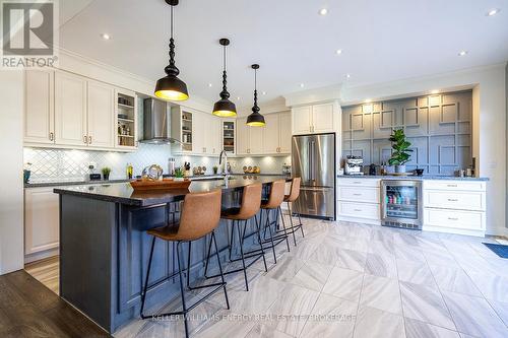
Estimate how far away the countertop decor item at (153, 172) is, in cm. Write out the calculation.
Endpoints: (142, 171), (162, 171)
Physical size ≈ 20.0 cm
Apparent size = 162 − 142 = 20 px
Focal length ≈ 220 px
Distance from the camera = focal length × physical size / apparent size = 220 × 20.0 / 20 = 220.0 cm
